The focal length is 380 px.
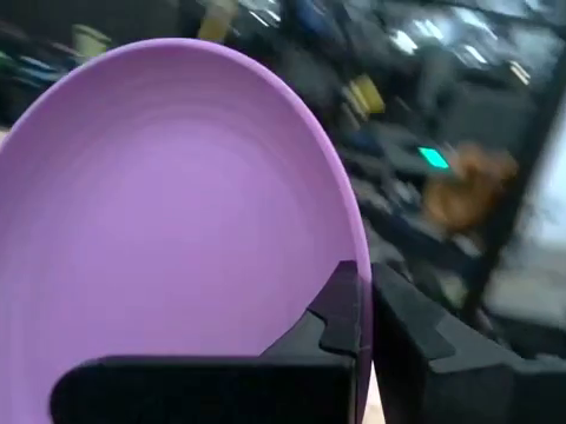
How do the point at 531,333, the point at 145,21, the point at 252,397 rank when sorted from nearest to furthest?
the point at 252,397 → the point at 531,333 → the point at 145,21

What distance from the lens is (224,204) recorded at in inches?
5.65

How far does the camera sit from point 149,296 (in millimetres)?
151

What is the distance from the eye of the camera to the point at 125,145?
0.161m

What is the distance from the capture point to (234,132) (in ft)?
0.469

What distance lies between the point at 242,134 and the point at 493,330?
72.9cm

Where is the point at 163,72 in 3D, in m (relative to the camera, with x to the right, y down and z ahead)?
(-0.044, -0.052, 0.147)

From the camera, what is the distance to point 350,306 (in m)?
0.075

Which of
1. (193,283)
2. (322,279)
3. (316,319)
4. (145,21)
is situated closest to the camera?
(316,319)

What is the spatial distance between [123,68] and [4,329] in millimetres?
117

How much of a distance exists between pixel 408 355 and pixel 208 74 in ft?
0.386

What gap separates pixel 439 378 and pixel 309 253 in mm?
77

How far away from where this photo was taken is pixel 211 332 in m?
0.139

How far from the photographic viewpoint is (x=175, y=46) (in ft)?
0.462

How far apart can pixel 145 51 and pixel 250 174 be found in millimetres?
60

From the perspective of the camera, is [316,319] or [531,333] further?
[531,333]

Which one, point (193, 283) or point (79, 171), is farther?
point (79, 171)

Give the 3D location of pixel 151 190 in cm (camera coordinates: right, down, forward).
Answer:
(-5.2, -0.9, 15.7)

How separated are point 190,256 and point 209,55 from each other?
0.238 feet

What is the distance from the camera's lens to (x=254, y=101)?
0.438ft

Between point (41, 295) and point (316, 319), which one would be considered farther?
point (41, 295)

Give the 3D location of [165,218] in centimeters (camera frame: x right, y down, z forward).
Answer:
(-4.5, 0.3, 15.3)

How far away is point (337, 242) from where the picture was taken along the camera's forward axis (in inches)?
4.63
